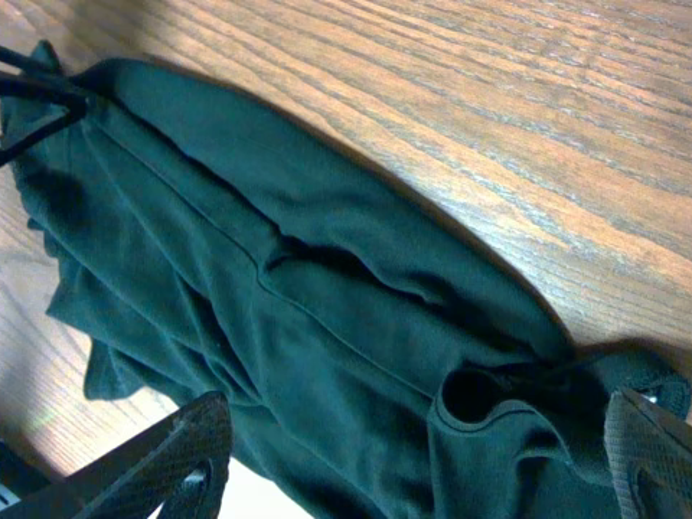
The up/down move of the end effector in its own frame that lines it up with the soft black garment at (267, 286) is 0.066 metres down.
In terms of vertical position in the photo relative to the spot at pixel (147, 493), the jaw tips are further up.
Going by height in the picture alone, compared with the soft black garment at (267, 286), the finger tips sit lower.
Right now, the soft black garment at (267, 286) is 0.216 metres from the gripper tips.
